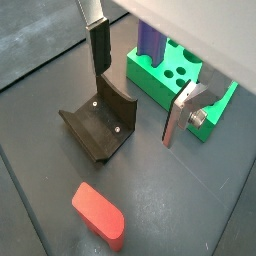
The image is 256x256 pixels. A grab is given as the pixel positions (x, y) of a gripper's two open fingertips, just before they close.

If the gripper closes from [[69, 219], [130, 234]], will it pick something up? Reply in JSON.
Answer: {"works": true}

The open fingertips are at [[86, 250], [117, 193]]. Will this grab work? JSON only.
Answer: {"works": true}

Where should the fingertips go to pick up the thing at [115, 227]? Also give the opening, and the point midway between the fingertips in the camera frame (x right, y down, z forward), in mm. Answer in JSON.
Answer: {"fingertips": [[89, 241], [111, 197]], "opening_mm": 47, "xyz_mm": [-30, 86, 197]}

